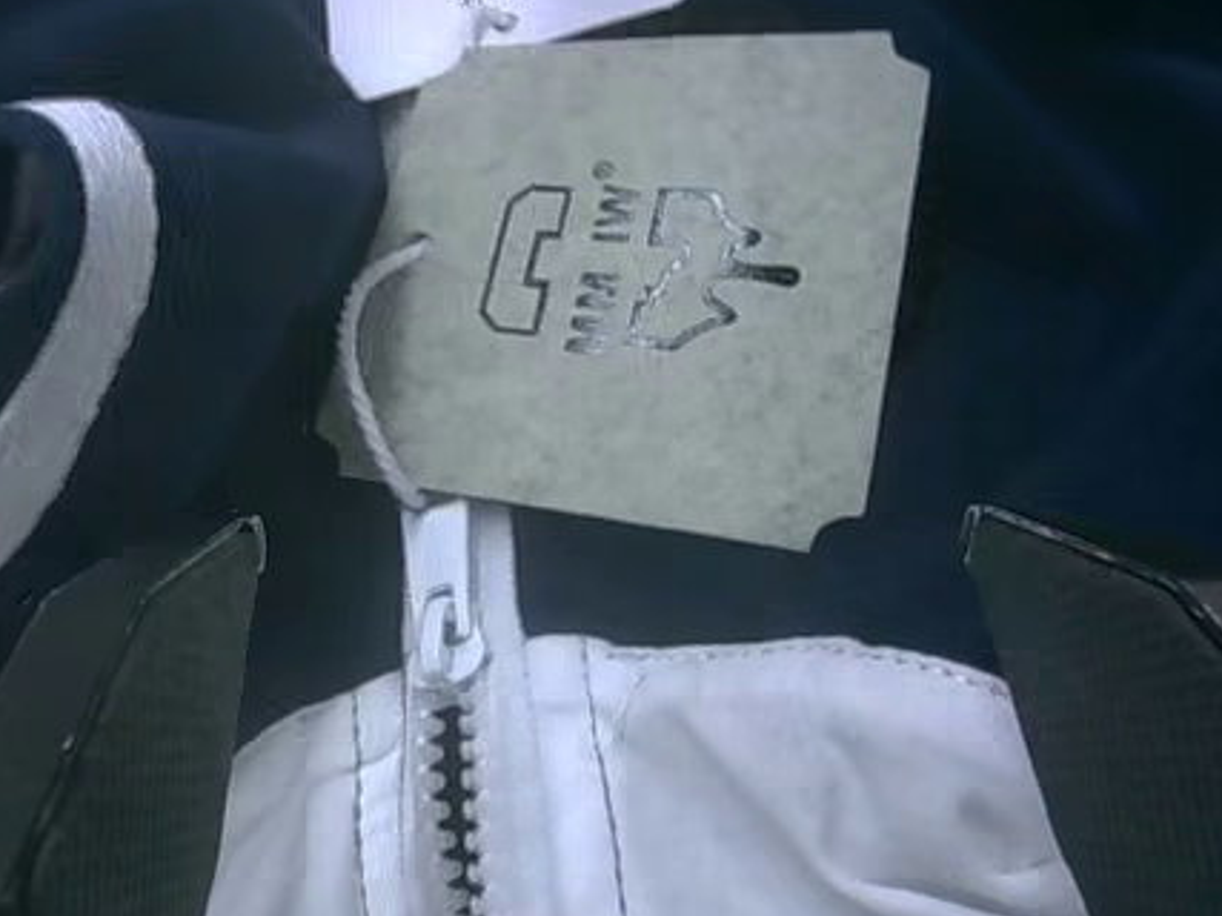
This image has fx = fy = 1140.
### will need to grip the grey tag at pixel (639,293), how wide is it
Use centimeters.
I'd put it at 6.3 centimeters.

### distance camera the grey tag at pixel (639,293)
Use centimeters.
I'd say 13.3 centimeters.

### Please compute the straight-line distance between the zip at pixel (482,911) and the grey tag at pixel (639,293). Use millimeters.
The distance is about 71 millimeters.

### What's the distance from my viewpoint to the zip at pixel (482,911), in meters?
That's 0.114 meters.

